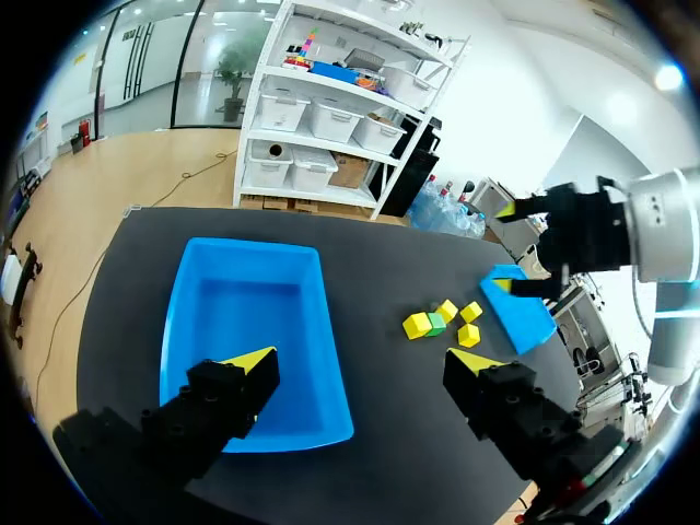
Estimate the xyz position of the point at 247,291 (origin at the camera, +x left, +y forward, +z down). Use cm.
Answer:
(15.6, 29.1, 3.3)

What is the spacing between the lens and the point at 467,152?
6.793 feet

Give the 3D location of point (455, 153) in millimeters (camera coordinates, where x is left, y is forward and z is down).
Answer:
(-992, 2057, -1191)

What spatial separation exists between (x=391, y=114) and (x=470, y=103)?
2.928 ft

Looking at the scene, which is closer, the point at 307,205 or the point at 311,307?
the point at 311,307

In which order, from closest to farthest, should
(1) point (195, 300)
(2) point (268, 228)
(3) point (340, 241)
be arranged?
(1) point (195, 300), (2) point (268, 228), (3) point (340, 241)

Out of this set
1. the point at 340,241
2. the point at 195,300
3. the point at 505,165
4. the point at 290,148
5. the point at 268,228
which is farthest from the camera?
the point at 505,165

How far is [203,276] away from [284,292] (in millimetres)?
122

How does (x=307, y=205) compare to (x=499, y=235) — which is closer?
(x=307, y=205)

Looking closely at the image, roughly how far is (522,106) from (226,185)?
312.7 cm

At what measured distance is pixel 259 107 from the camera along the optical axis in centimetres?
102.5

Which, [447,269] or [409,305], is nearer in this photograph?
[409,305]

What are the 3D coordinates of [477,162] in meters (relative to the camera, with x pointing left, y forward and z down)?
(-1.328, 2.187, -1.196)

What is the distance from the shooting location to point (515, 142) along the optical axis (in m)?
2.034

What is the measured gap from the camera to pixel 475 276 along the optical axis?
564mm

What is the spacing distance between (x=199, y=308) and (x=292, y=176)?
137.8 centimetres

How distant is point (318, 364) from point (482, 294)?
45.6 cm

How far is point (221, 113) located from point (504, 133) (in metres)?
3.251

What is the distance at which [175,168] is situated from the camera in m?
1.337

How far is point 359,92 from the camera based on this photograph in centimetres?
106.5

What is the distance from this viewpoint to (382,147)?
4.610ft

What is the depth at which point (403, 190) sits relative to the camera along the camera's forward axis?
1828 millimetres

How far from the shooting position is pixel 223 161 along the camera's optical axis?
5.358ft
